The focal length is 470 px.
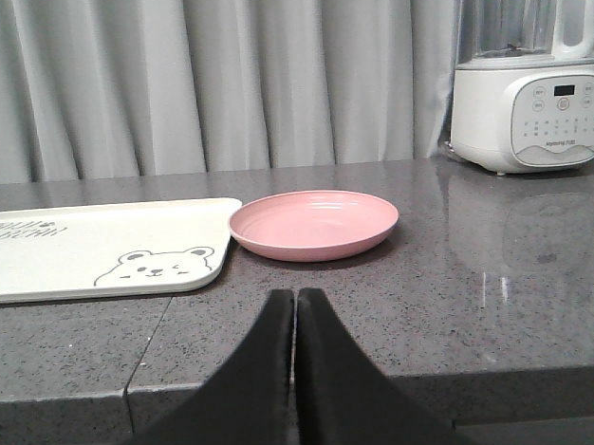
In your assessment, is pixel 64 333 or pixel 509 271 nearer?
pixel 64 333

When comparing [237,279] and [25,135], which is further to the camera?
[25,135]

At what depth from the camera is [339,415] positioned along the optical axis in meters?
0.067

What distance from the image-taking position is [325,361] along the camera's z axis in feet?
0.275

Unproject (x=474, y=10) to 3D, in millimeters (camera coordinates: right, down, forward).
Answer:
(310, -370, 816)

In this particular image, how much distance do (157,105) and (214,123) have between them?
0.363ft

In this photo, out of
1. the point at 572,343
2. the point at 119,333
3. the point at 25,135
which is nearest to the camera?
the point at 572,343

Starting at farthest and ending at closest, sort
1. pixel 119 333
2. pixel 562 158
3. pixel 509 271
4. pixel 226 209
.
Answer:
pixel 562 158, pixel 226 209, pixel 509 271, pixel 119 333

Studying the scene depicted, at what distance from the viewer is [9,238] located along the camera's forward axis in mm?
606

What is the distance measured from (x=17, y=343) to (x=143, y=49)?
24.83 inches

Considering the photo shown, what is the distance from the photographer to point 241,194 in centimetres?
75.8

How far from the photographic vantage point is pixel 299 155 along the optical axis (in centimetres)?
92.7

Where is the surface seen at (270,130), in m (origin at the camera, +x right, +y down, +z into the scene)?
(-0.051, -0.180, 0.914)

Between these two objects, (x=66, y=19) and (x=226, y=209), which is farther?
(x=66, y=19)

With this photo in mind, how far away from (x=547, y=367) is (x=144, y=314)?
31.0cm

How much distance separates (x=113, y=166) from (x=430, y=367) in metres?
0.774

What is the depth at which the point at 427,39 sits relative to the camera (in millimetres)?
861

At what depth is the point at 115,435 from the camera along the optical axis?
326 millimetres

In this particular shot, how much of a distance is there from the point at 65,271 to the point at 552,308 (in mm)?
458

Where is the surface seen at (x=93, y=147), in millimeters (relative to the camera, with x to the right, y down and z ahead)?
(-399, -147, 922)

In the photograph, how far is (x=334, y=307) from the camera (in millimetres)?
401

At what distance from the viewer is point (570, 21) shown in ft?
2.292

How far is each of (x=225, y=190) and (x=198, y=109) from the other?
206 millimetres
